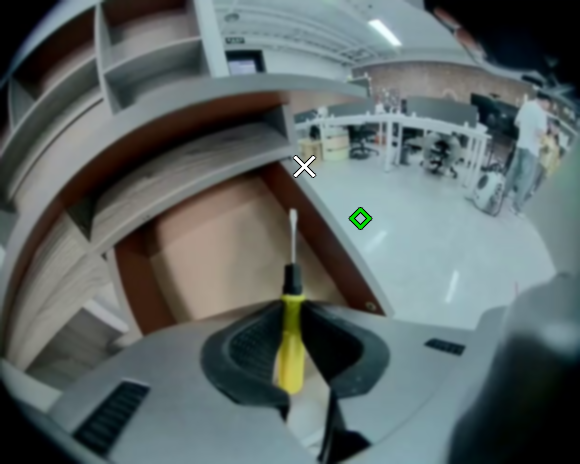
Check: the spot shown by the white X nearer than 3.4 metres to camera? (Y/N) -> Y
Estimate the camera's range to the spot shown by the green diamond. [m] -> about 1.15 metres
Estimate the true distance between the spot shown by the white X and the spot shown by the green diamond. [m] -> about 1.97 metres
